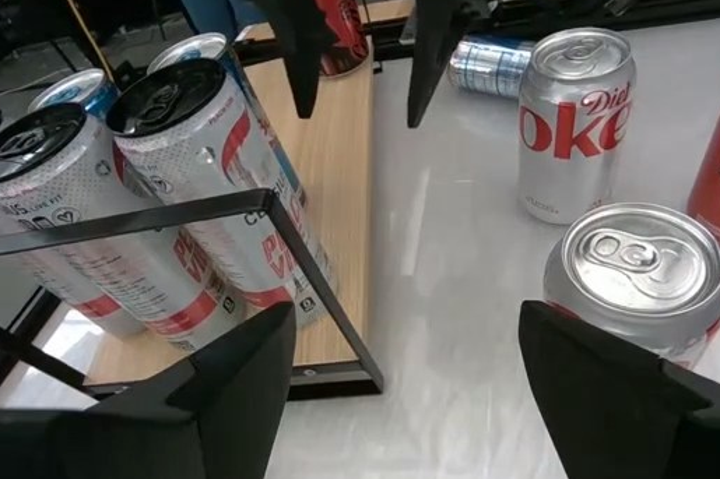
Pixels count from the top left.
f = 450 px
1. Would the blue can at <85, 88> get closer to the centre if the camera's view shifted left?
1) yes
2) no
1)
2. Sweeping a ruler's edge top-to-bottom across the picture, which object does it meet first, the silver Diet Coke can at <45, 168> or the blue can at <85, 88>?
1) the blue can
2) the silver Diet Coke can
1)
